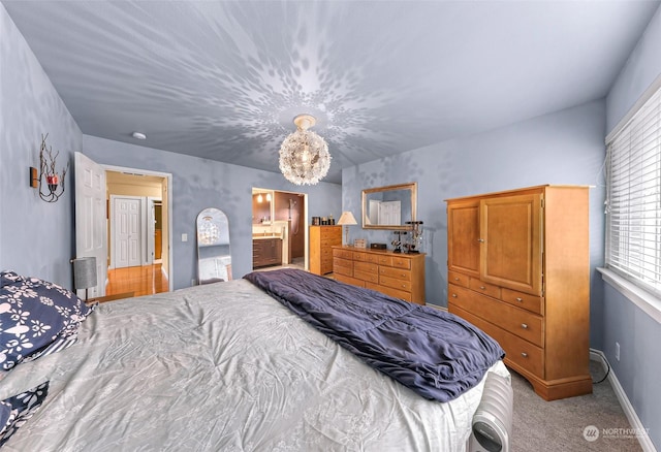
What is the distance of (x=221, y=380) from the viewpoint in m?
0.95

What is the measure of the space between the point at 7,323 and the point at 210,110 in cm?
213

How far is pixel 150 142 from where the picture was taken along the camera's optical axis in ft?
11.1

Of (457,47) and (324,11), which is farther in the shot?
(457,47)

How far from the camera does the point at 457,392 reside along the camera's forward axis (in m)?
0.91

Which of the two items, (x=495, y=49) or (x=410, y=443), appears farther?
(x=495, y=49)

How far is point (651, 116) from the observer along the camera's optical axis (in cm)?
154

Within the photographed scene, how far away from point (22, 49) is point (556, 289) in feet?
13.2

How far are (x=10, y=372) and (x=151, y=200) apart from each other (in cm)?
681

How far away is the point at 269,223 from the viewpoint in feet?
22.9

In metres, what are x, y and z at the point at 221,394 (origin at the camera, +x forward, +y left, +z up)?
(0.86, 0.40, -0.61)

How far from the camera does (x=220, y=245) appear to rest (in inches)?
169

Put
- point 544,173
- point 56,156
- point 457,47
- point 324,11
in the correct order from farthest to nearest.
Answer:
point 544,173
point 56,156
point 457,47
point 324,11

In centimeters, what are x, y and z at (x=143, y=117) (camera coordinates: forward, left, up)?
(258, 204, 119)

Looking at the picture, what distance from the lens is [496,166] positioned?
290 cm

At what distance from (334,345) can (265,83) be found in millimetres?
1999

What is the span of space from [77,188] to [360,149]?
3.40 m

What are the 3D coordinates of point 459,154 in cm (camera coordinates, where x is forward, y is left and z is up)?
(322, -175, 98)

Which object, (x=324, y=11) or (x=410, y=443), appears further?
(x=324, y=11)

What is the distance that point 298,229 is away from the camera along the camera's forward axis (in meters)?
7.43

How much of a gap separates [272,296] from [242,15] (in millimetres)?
1914

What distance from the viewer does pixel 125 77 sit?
1.89 metres

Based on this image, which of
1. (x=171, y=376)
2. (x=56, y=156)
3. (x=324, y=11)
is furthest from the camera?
(x=56, y=156)
